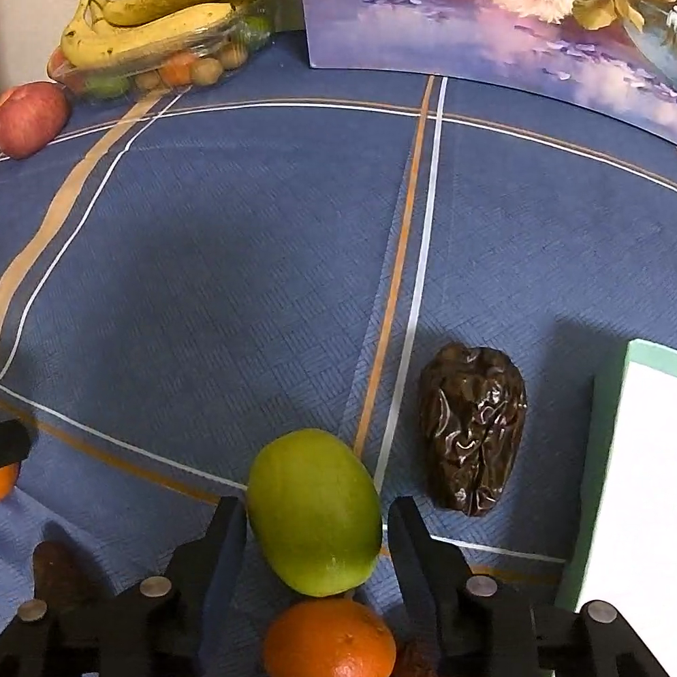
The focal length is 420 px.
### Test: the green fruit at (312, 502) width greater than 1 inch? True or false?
true

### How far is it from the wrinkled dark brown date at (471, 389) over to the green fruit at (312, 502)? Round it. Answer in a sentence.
The distance of the wrinkled dark brown date at (471, 389) from the green fruit at (312, 502) is about 2 inches.

